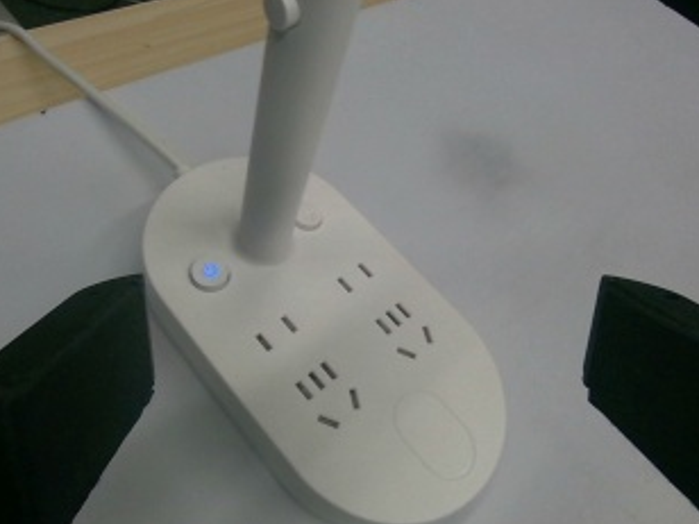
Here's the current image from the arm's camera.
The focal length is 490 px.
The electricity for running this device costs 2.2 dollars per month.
Of the spot at (17, 53) and the stem at (291, 137), which has the smaller depth?
=> the stem at (291, 137)
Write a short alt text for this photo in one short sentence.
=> A white power socket base with an upright post and a glowing blue button sits on a pale tabletop between two dark gripper fingers.
Ranking the spot at (125, 189) and the small button at (207, 271) by distance from the camera, which comes out farther?
=> the spot at (125, 189)
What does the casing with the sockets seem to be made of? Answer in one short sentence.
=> It seems to be made of smooth plastic.
how far the small button at (207, 271) from the stem at (291, 137)
=> 0.072 meters
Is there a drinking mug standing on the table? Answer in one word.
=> No
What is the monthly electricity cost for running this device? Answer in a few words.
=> 2.2 dollars per month
How far would I have to move to get from the spot at (125, 189) to the spot at (523, 232) in a straight line?
=> 0.227 meters
